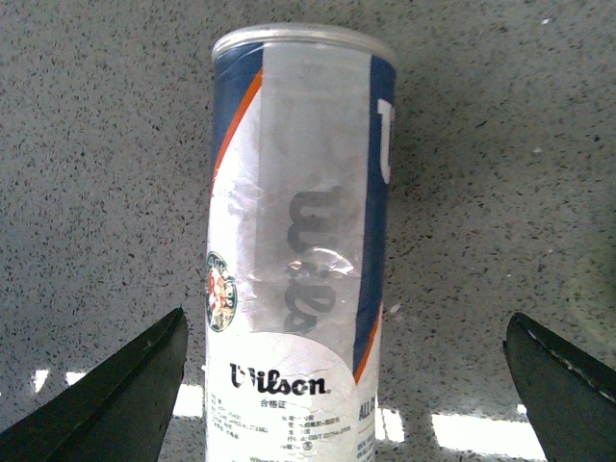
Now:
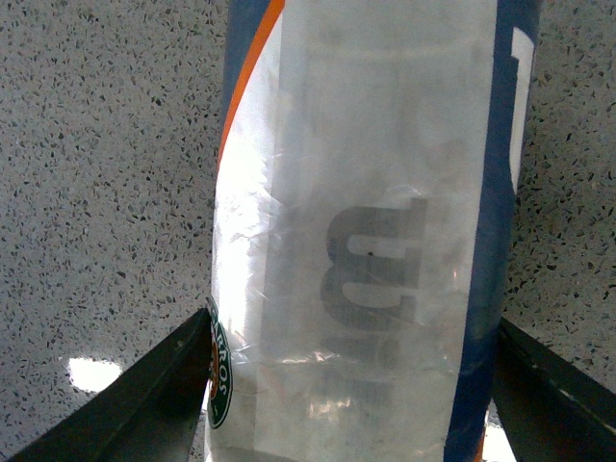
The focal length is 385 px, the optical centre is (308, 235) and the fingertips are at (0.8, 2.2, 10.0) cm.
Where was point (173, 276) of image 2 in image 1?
[171, 255]
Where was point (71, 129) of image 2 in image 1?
[91, 148]
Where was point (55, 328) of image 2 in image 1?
[79, 299]
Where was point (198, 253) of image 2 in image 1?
[189, 237]
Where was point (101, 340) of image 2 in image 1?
[116, 306]
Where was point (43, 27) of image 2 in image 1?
[68, 73]
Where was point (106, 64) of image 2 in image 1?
[117, 101]
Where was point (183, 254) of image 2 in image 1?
[178, 238]
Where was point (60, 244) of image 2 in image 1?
[82, 235]
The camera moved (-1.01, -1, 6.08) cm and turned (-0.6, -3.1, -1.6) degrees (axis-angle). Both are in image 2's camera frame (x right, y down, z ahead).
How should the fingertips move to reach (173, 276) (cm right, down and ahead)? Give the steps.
In image 1: (171, 255)
Lens distortion: small
Corrected for the turn = (171, 255) rotated by (0.6, 3.1, 1.6) degrees = (194, 247)
Shift in y = 247 - 276 = -29 px
Pixels from centre = 247 - 235 = 12 px
Depth = (focal length * move down - pixels from centre * move ahead) / shift = (385 * (-1) - 12 * 6.08) / (-29) = (-385 - 72.96) / (-29) = -457.96 / (-29) = 15.8 cm
Right of the camera = (x - centre x) * depth / focal length = (173 - 308) * 15.8 / 385 = -5.5 cm
Down from the camera = (y - centre y) * depth / focal length = (276 - 235) * 15.8 / 385 = 1.7 cm
Offset = (right, down, depth) - fingertips = (-5.5, 1.7, 15.8) - (0.8, 2.2, 10.0) = (-6.3, -0.5, 5.8) cm
Between the fingers? no
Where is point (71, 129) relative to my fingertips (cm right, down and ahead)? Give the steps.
In image 1: (91, 148)
Lens distortion: small
Corrected for the turn = (91, 148) rotated by (0.6, 3.1, 1.6) degrees = (120, 141)
Shift in x = 120 - 71 = 49 px
Pixels from centre = 120 - 308 = -188 px
Depth = (focal length * move right - pixels from centre * move ahead) / shift = (385 * (-1.01) - (-188) * 6.08) / 49 = (-388.85 - (-1143.04)) / 49 = 754.19 / 49 = 15.4 cm
Right of the camera = (x - centre x) * depth / focal length = (71 - 308) * 15.4 / 385 = -9.5 cm
Down from the camera = (y - centre y) * depth / focal length = (129 - 235) * 15.4 / 385 = -4.2 cm
Offset = (right, down, depth) - fingertips = (-9.5, -4.2, 15.4) - (0.8, 2.2, 10.0) = (-10.3, -6.4, 5.4) cm
Between the fingers? no
